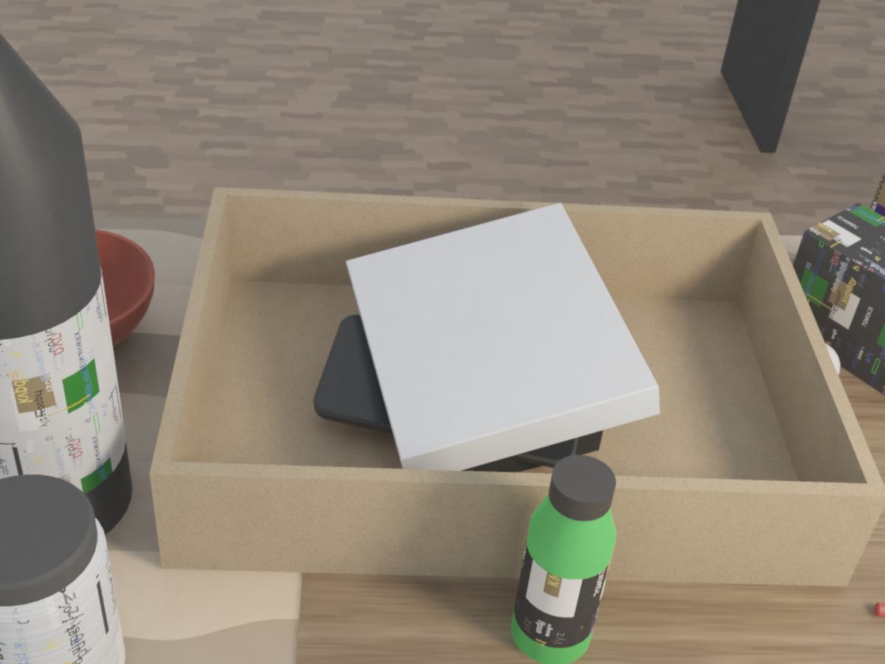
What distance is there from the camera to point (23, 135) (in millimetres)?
494

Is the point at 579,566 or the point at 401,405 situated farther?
the point at 401,405

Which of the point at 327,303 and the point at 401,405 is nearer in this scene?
the point at 401,405

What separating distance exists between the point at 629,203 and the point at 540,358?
5.695 feet

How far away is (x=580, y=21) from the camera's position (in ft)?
9.747

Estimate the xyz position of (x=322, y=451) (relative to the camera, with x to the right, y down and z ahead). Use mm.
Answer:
(-72, 72, 705)

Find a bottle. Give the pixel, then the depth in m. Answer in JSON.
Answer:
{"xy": [566, 562], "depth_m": 0.553}

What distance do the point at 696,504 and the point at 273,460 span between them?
0.816 feet

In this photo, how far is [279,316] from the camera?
31.45 inches

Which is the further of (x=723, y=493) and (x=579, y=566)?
(x=723, y=493)

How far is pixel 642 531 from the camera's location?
0.624 metres

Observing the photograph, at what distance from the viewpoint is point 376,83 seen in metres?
2.648

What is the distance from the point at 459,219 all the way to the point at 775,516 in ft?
0.976

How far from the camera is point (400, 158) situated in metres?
2.412

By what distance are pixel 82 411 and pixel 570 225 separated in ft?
1.057

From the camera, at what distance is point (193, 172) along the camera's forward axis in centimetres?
232.0

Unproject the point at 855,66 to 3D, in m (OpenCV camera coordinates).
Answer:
(1.017, -0.653, 2.887)

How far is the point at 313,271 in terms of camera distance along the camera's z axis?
821mm
